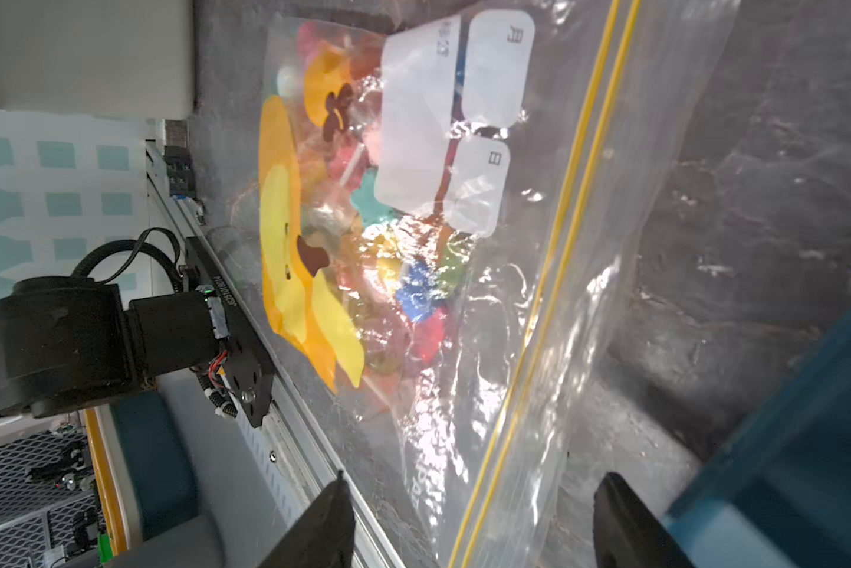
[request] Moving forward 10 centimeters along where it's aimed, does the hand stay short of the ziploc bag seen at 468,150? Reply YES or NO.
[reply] NO.
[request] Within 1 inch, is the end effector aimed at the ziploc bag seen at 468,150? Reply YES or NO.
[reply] NO.
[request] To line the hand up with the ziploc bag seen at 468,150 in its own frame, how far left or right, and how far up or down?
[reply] 0.2 centimeters to the left, 6.7 centimeters up.
